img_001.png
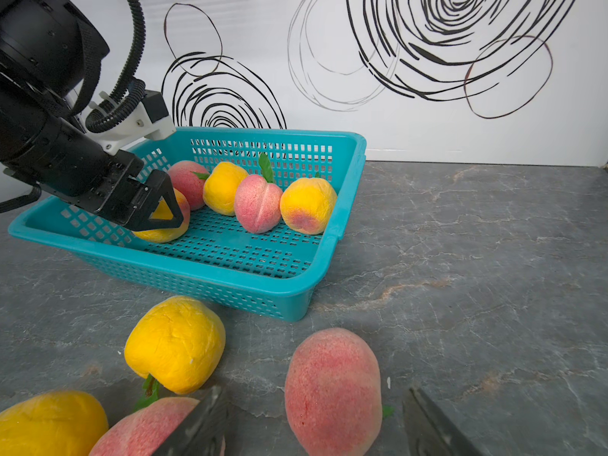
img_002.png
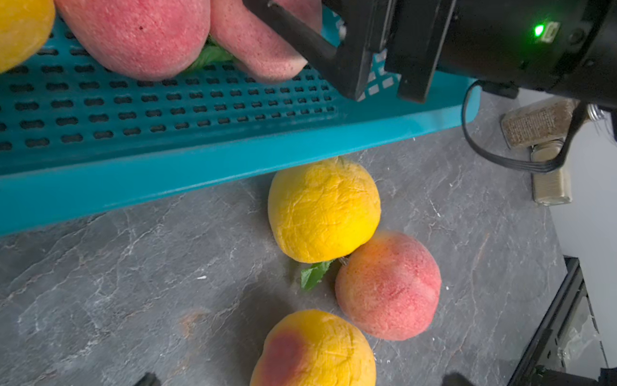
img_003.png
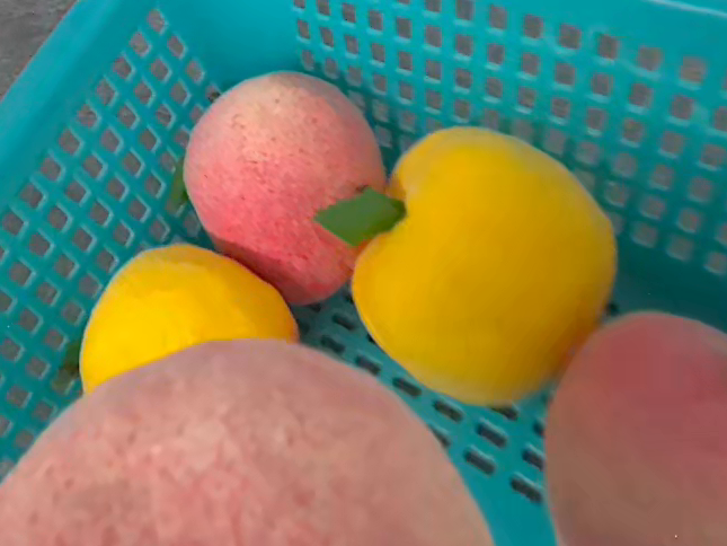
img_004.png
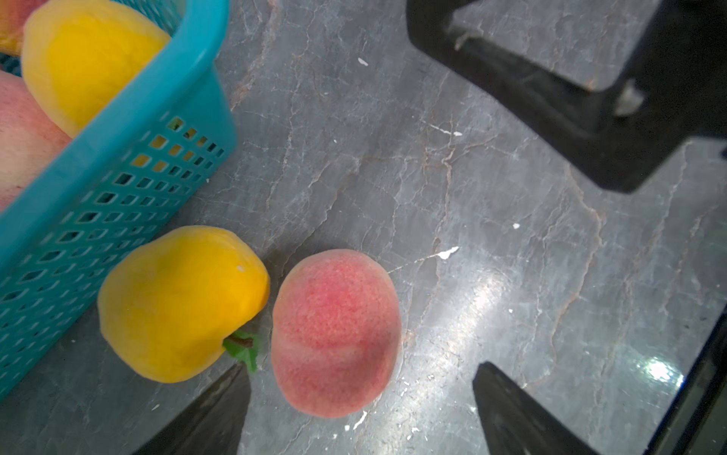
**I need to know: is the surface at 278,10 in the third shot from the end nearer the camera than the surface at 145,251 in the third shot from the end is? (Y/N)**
Y.

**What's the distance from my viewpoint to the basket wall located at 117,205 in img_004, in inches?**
4.7 inches.

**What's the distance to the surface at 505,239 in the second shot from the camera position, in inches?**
18.5 inches.

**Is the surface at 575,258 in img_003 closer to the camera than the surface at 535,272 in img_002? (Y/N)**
Y.

